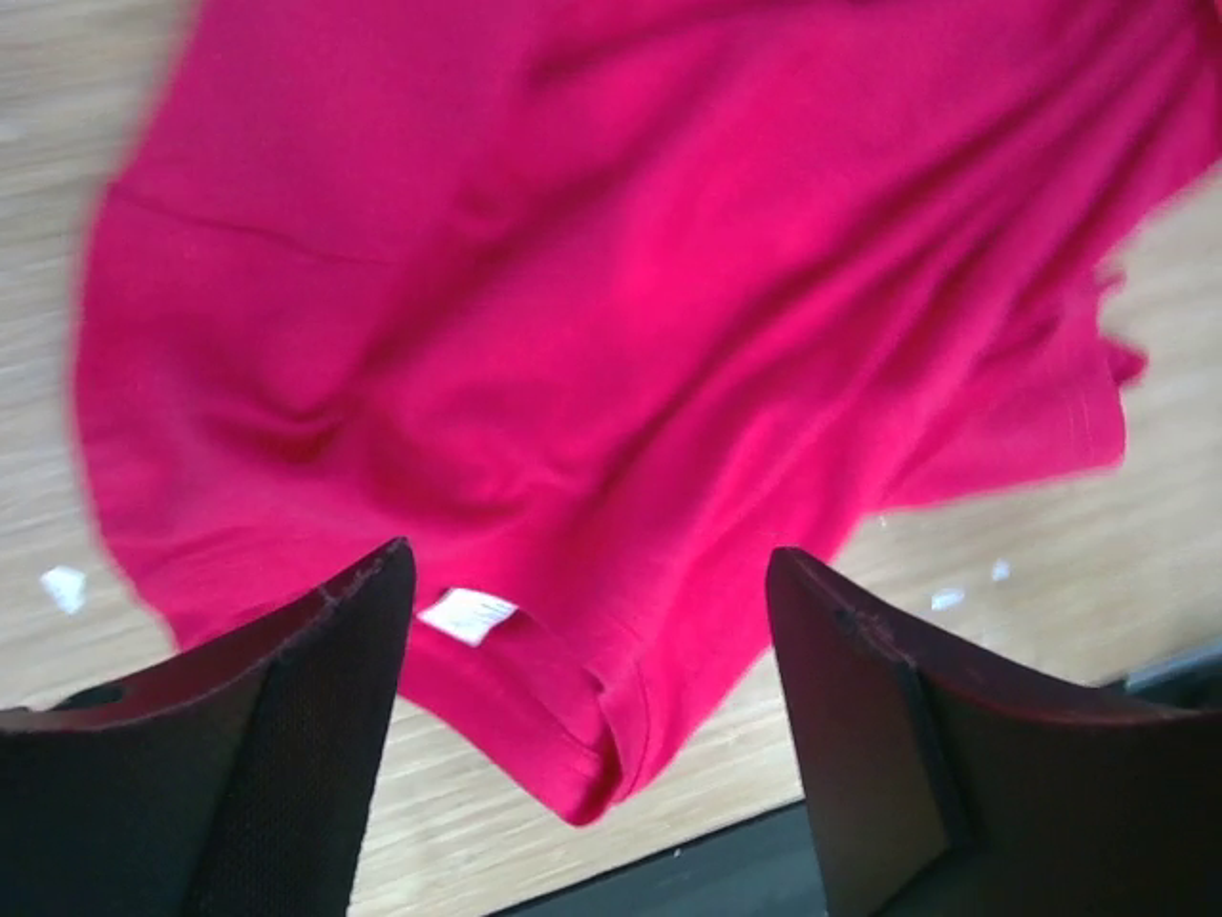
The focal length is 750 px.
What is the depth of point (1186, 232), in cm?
29.3
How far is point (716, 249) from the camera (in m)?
0.240
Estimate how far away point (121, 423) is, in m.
0.212
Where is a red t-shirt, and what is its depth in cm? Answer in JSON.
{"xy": [575, 287], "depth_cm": 23.2}
